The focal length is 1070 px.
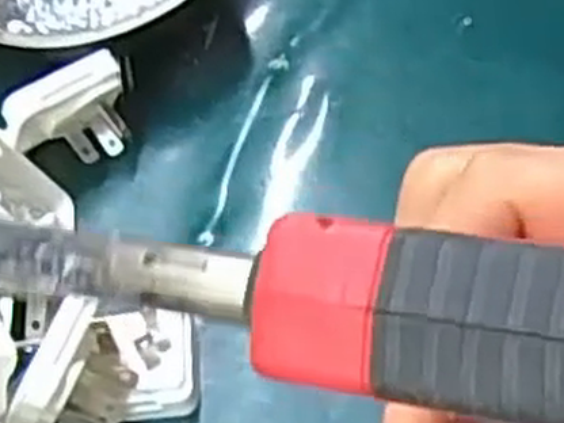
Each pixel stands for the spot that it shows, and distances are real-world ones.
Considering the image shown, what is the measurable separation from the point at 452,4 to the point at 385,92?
0.199ft

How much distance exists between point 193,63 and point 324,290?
30.3 cm

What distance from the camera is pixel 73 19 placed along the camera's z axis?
464 mm

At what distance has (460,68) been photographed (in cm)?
44.8

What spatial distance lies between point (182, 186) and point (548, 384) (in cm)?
27.2

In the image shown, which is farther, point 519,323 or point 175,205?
point 175,205

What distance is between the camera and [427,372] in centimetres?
15.9

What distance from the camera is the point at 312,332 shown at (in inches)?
6.55

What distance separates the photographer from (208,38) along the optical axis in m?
0.458

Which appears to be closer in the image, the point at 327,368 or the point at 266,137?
the point at 327,368

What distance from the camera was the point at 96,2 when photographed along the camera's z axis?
0.464 meters

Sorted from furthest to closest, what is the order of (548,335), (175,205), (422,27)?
(422,27)
(175,205)
(548,335)

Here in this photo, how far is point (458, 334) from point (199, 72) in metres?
0.310

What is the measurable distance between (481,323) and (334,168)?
25.4 cm

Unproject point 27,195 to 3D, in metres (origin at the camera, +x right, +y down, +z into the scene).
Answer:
(-0.094, -0.006, 0.394)

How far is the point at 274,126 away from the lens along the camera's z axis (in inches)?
16.78

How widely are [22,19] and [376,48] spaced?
15.6 centimetres

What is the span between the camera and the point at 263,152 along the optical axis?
0.419m

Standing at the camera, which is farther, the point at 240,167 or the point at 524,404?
the point at 240,167

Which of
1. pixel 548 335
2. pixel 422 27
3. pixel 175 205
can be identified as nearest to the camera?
pixel 548 335

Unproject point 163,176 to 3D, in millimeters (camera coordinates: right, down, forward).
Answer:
(-46, -13, 417)

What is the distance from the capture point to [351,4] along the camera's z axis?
1.535ft

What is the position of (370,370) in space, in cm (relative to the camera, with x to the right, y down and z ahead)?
(1.4, 2.4, 16.4)
